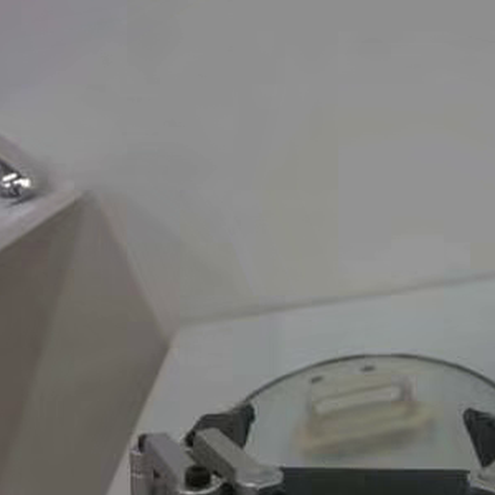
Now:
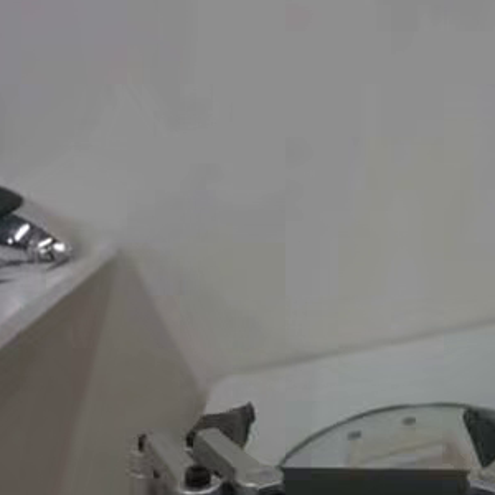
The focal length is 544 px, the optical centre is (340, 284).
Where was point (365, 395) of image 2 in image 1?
[327, 344]
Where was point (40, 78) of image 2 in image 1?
[6, 4]
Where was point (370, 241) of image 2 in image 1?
[339, 195]
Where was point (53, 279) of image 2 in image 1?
[17, 214]
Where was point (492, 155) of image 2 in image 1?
[463, 117]
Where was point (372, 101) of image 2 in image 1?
[348, 53]
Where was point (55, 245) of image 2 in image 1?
[20, 180]
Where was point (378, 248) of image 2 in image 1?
[347, 203]
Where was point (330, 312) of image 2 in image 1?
[297, 264]
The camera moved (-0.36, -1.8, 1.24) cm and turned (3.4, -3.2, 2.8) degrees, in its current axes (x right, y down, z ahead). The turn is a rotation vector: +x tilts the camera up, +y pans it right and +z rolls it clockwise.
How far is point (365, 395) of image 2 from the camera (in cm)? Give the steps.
Match in image 1: (327, 344)
Lens distortion: small
Without the rotation = (327, 344) rotated by (-3.4, 3.2, -2.8) degrees = (361, 377)
Shift in y = 377 - 395 = -18 px
Pixels from centre = 377 - 284 = 93 px
Depth = (focal length · move down - pixels from centre · move ahead) / shift = (544 · (-1.8) - 93 · 1.24) / (-18) = (-979.2 - 115.32) / (-18) = -1094.52 / (-18) = 60.8 cm
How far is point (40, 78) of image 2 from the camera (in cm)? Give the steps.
Match in image 1: (6, 4)
Lens distortion: small
Without the rotation = (6, 4) rotated by (-3.4, 3.2, -2.8) degrees = (43, 66)
Shift in y = 66 - 78 = -12 px
Pixels from centre = 66 - 284 = -218 px
Depth = (focal length · move down - pixels from centre · move ahead) / shift = (544 · (-1.8) - (-218) · 1.24) / (-12) = (-979.2 - (-270.32)) / (-12) = -708.88 / (-12) = 59.1 cm
